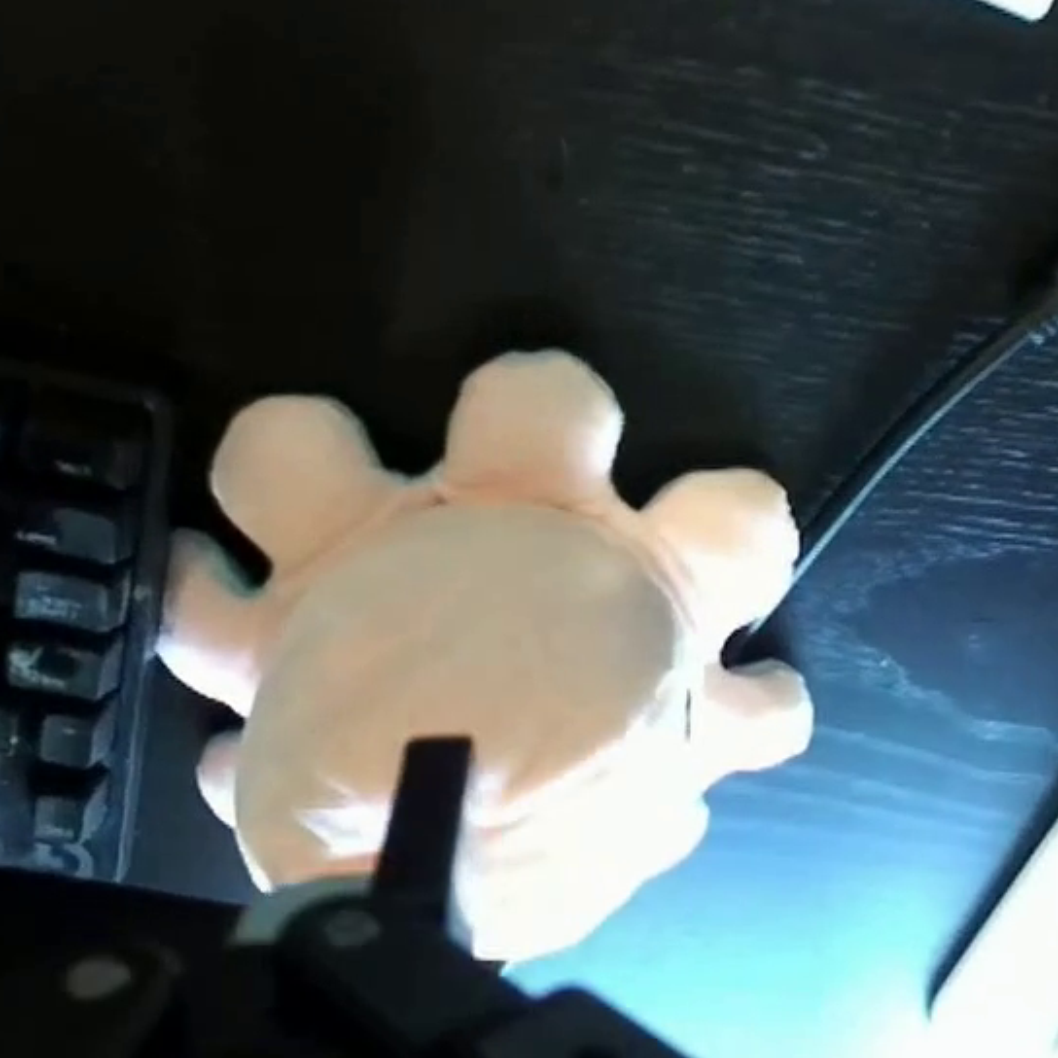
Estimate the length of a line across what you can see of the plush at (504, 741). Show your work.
True size ≈ 12.9 cm
Edge pixels: (448, 429), (542, 951)
Size in the image = √((542 − 448)² + (951 − 429)²) = 530 px
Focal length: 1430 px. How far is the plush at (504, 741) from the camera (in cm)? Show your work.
Distance from the camera = focal length × true size ÷ size in the image = 1430 × 12.9 ÷ 530 = 34.8 cm
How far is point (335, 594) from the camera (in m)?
0.328
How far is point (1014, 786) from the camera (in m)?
0.447
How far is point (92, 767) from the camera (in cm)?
37.1
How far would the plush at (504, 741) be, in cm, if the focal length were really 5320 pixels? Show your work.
Distance from the camera = focal length × true size ÷ size in the image = 5320 × 12.9 ÷ 530 = 129.5 cm
